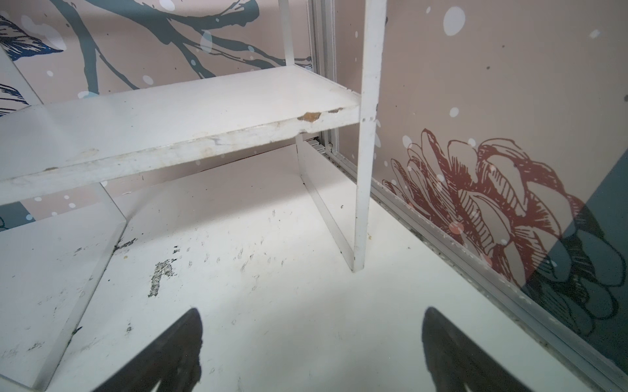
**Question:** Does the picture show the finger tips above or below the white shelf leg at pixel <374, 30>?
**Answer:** below

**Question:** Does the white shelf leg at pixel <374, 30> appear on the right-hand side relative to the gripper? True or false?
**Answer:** true

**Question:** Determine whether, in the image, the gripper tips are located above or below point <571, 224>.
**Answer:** below

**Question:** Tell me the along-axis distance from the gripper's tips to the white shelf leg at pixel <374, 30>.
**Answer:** 76 mm

